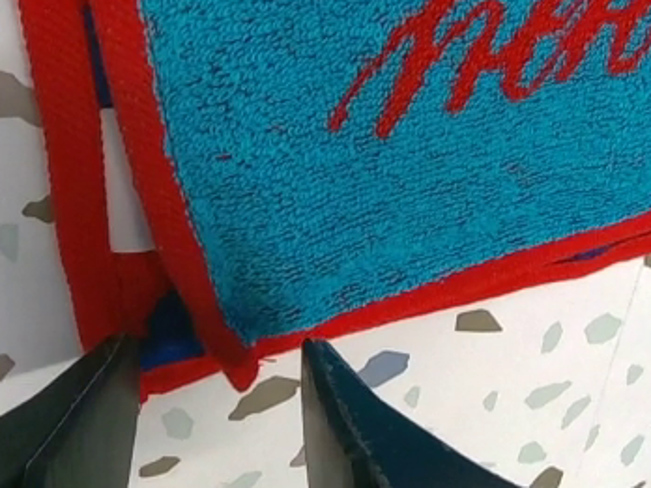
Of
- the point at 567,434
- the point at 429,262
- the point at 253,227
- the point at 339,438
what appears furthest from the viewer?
the point at 567,434

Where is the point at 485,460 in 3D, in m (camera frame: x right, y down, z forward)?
(0.052, 0.071, 0.244)

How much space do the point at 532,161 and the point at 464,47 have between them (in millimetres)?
36

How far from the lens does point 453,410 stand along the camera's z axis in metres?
0.22

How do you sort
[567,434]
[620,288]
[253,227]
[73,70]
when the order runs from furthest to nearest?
1. [567,434]
2. [620,288]
3. [253,227]
4. [73,70]

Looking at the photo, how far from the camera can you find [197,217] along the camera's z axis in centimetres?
13.6

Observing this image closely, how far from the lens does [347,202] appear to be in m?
0.15

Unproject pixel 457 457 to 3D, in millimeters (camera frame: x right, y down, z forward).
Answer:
(15, 25, 89)

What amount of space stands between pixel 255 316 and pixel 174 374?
23 millimetres

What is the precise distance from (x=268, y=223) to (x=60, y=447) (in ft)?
0.22

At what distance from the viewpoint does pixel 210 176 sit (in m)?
0.13

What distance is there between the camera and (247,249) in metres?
0.14

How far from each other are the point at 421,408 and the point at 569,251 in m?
0.06

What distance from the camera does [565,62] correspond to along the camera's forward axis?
0.509 ft

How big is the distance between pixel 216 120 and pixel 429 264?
0.212ft

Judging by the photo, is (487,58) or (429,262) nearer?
(487,58)

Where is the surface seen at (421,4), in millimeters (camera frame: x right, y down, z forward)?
(17, -44, 134)

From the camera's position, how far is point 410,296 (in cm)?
17.2

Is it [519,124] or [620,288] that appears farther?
[620,288]

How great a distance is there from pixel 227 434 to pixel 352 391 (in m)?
0.08

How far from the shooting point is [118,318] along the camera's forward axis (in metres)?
0.14

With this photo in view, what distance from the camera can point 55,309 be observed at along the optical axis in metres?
0.14

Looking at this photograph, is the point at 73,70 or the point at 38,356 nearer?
the point at 73,70
